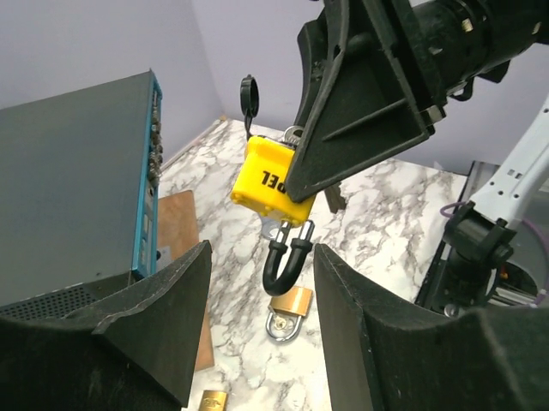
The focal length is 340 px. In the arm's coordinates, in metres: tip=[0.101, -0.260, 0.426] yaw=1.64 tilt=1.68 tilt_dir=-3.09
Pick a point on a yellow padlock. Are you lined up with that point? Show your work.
Yellow padlock: pixel (258, 190)
Going straight down, the gripper lands at: (271, 285)
Offset right in the picture ≈ -0.003 m
Offset up in the picture ≈ 0.038 m
Picture right, in the arm's axes = (cos(yaw), sin(yaw)) = (cos(1.64), sin(1.64)) = (-0.069, 0.998)
Picture up, in the arm's axes = (-sin(yaw), cos(yaw)) = (-0.998, -0.069)
Move = offset right * picture right + offset up * picture up = -0.003 * (-0.069, 0.998) + 0.038 * (-0.998, -0.069) = (-0.038, -0.006) m
Goal = tip + move = (0.101, -0.260) + (-0.038, -0.006) = (0.063, -0.266) m
Distance to move = sqrt((-0.038)^2 + (-0.006)^2) = 0.038 m
Lined up (within 0.02 m)? 0.038 >= 0.02, so no
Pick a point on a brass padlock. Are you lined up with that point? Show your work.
Brass padlock: pixel (294, 303)
Going straight down, the gripper lands at: (271, 285)
Offset right in the picture ≈ -0.019 m (measured parallel to the ground, though from here the point appears right of the landing spot)
Offset up in the picture ≈ 0.202 m (measured parallel to the ground, though from here the point appears below the landing spot)
Picture right, in the arm's axes = (cos(yaw), sin(yaw)) = (cos(1.64), sin(1.64)) = (-0.069, 0.998)
Picture up, in the arm's axes = (-sin(yaw), cos(yaw)) = (-0.998, -0.069)
Move = offset right * picture right + offset up * picture up = -0.019 * (-0.069, 0.998) + 0.202 * (-0.998, -0.069) = (-0.200, -0.033) m
Goal = tip + move = (0.101, -0.260) + (-0.200, -0.033) = (-0.099, -0.293) m
Distance to move = sqrt((-0.200)^2 + (-0.033)^2) = 0.203 m
Lined up (within 0.02 m)? 0.203 >= 0.02, so no
